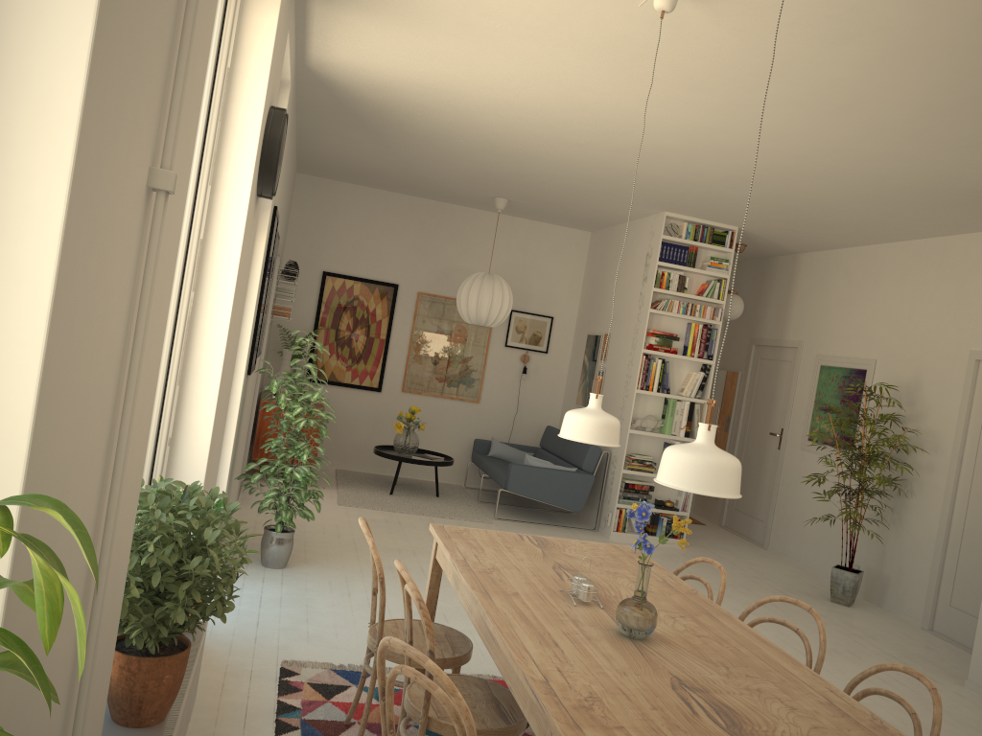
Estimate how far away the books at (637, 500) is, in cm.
759.2
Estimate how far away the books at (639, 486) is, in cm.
757.5
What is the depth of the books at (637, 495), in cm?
757.2
